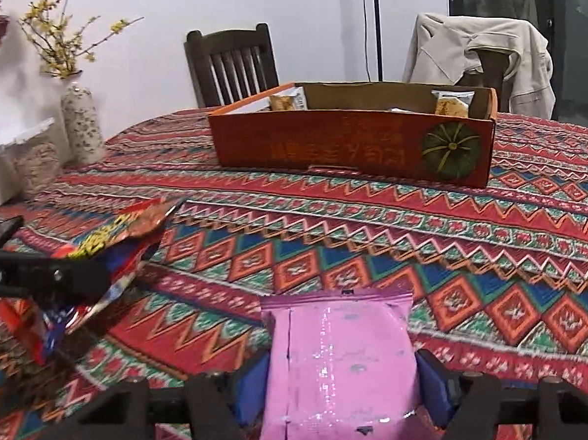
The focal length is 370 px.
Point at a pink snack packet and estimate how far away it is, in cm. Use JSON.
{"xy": [341, 391], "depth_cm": 11.9}
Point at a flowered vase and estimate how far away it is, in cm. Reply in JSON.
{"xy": [80, 119], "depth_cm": 51.1}
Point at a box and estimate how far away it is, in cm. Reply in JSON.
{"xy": [347, 132], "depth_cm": 34.6}
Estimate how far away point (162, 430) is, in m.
0.142
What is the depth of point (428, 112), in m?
0.500
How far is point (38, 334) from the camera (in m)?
0.130
